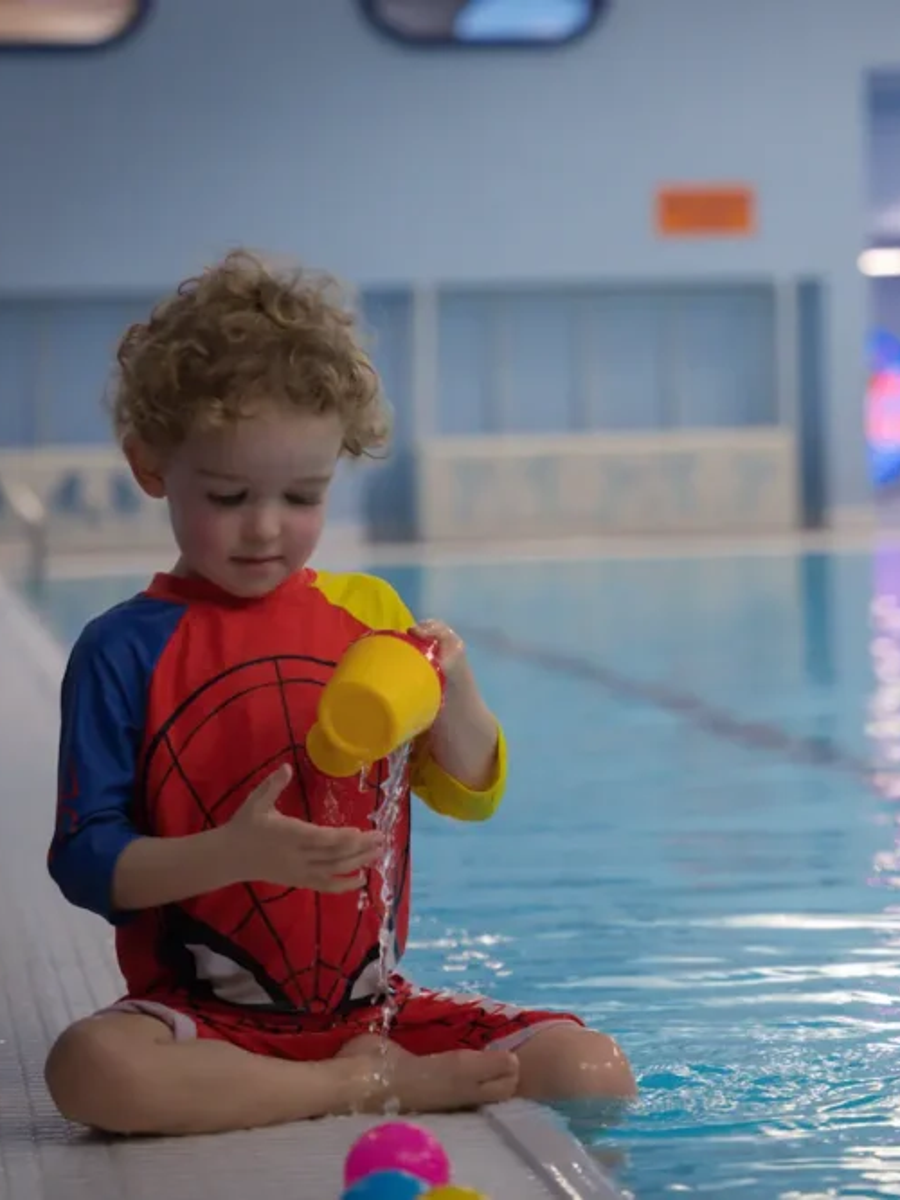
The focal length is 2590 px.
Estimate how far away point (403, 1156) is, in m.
1.756
